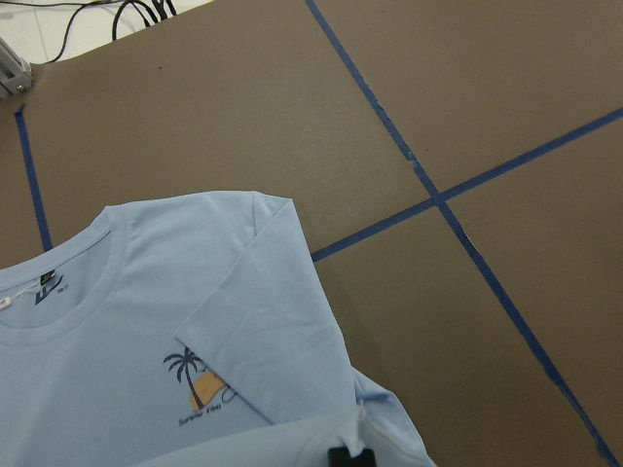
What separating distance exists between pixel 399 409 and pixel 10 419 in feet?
1.17

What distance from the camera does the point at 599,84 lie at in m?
0.51

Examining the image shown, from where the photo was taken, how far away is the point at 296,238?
1.516 ft

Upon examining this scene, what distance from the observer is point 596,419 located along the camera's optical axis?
1.225 feet

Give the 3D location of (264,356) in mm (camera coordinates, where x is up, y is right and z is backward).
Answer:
(-116, -45, -418)

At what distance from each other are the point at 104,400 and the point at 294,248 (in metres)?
0.23

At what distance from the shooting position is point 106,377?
1.387 ft

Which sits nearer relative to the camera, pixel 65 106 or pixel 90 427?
pixel 90 427

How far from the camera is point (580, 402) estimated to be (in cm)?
38.0

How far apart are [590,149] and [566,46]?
0.14m

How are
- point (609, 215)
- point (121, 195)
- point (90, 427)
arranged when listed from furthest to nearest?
point (121, 195) > point (609, 215) > point (90, 427)

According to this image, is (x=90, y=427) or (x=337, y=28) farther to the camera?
(x=337, y=28)

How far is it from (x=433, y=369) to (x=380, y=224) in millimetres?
149

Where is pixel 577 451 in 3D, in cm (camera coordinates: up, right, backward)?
(-18.0, 21.6, -36.5)

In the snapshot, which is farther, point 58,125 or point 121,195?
point 58,125

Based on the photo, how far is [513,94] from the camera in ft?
1.68

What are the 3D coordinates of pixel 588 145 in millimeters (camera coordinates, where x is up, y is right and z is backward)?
(92, 292, -476)

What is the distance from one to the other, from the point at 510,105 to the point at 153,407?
0.48 metres

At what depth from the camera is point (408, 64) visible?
0.54 m

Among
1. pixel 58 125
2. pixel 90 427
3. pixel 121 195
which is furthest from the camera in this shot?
pixel 58 125

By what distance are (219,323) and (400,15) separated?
0.44 metres

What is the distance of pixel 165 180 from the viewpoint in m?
0.51

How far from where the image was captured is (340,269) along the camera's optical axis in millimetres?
448
